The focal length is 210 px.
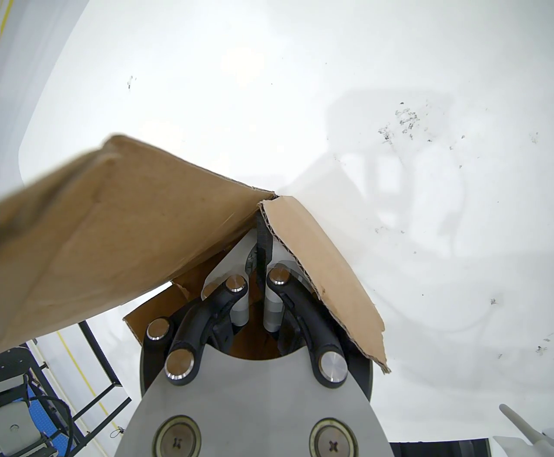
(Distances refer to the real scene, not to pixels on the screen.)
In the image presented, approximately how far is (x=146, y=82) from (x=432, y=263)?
31.3 cm

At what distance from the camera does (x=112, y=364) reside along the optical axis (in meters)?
0.41

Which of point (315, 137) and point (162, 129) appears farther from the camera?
point (162, 129)

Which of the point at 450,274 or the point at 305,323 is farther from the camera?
the point at 450,274

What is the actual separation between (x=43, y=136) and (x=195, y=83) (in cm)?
32.3

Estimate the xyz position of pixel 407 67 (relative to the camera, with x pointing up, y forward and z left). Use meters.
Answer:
(0.104, 0.122, -0.098)

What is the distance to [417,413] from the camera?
174 millimetres

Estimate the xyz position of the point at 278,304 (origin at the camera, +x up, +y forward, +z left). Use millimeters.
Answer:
(-33, 87, -8)

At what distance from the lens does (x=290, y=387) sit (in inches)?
2.19

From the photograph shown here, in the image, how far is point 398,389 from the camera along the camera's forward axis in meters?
0.18

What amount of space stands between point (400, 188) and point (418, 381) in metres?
0.17

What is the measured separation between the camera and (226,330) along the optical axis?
0.08 m

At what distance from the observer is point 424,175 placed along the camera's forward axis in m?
0.13

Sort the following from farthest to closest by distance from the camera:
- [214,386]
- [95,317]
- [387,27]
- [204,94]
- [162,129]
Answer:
[95,317], [162,129], [204,94], [387,27], [214,386]

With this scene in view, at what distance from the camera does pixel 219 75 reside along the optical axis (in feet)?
0.59

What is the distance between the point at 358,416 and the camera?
51 millimetres

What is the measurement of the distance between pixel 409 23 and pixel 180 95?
19.3cm

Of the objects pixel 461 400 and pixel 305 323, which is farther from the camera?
pixel 461 400

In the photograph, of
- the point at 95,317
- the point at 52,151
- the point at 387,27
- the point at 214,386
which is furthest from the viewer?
the point at 95,317

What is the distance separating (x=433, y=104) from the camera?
0.12m

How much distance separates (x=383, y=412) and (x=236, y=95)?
1.072ft

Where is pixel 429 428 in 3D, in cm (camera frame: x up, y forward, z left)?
(-18.6, 17.1, -16.3)

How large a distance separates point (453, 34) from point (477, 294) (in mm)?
172
